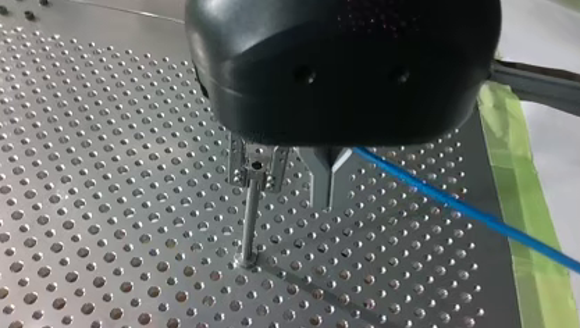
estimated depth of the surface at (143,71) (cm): 44.7
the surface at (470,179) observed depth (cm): 41.5
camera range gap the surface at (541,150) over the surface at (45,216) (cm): 11.7
